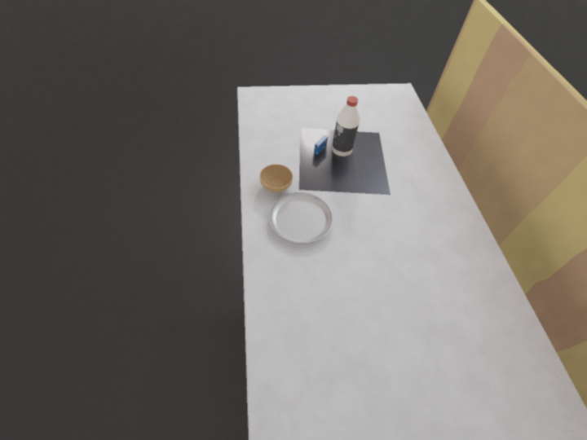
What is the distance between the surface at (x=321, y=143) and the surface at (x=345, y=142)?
roughly 6.9 cm

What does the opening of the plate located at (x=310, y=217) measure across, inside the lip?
roughly 15.7 cm

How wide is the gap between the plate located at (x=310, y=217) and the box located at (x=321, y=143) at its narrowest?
roughly 16.6 cm

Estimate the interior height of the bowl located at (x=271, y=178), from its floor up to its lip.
roughly 3.6 cm

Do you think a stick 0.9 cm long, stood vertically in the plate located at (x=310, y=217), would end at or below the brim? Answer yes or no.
yes

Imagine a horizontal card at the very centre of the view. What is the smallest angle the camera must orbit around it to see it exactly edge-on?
roughly 54°

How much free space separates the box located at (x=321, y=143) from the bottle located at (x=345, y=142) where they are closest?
roughly 1.5 cm

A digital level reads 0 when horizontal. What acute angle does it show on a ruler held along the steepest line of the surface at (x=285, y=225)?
roughly 0°

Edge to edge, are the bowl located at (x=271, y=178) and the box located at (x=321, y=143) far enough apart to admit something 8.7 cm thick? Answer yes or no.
yes

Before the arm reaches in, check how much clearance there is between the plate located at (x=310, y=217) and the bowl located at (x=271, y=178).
roughly 1.0 cm

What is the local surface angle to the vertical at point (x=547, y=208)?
roughly 0°

